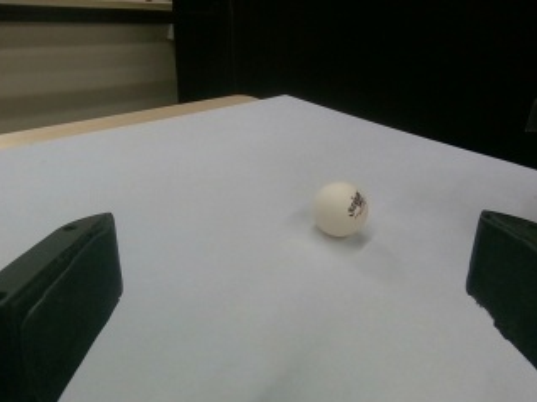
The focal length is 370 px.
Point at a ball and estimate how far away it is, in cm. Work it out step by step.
Pixel: (340, 208)
Endpoints: (340, 181), (340, 237)
Apparent size = 237 - 181 = 56 px
Actual size ≈ 3.9 cm
Depth = focal length · actual size / apparent size = 370 · 3.9 / 56 = 25.8 cm
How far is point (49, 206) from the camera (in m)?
0.273
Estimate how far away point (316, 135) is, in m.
0.460
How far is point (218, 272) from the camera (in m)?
0.228
